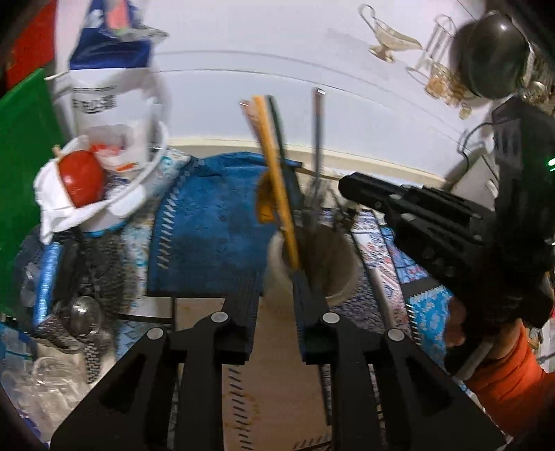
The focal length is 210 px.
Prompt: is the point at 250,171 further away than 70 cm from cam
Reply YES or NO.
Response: NO

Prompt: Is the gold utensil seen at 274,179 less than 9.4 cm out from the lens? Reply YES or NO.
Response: NO

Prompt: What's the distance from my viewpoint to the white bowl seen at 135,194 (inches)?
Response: Maybe 7 in.

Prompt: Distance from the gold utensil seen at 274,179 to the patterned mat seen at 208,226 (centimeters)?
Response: ~17 cm

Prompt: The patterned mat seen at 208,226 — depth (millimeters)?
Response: Maybe 297 mm.

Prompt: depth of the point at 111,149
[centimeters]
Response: Roughly 16 cm from the viewpoint.

